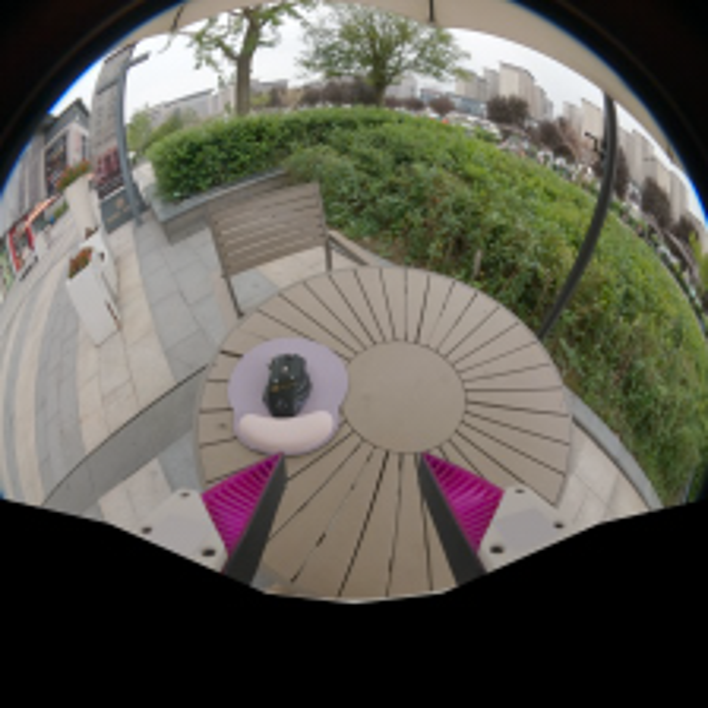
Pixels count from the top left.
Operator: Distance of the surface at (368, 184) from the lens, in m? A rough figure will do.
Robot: 2.17 meters
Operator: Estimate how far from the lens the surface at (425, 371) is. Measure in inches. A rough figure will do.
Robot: 22 inches
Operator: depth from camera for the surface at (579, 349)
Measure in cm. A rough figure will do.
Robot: 129 centimeters
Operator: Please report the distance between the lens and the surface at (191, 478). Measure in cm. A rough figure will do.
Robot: 104 centimeters
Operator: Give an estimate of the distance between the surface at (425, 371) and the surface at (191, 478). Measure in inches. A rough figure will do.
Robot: 46 inches
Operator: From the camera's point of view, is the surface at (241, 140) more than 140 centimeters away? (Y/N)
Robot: Y
